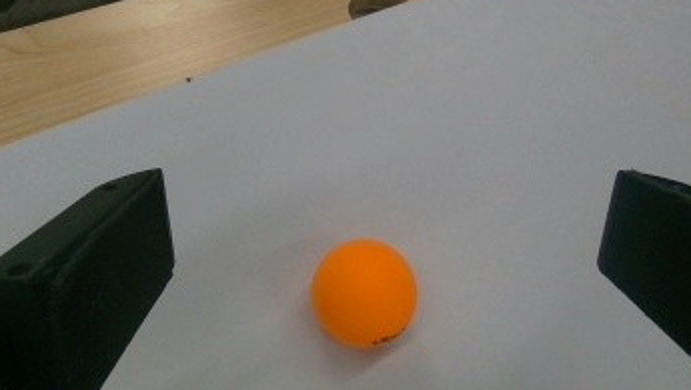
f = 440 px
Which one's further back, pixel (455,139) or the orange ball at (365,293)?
Pixel (455,139) is the farther one.

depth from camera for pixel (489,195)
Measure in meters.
Its depth is about 0.222 meters.

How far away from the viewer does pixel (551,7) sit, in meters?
It's about 0.303 meters away.

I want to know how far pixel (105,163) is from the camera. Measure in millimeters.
Roughly 201 millimeters.

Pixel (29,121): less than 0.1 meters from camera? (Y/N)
N.

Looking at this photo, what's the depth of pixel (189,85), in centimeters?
Depth: 22.9 centimeters.

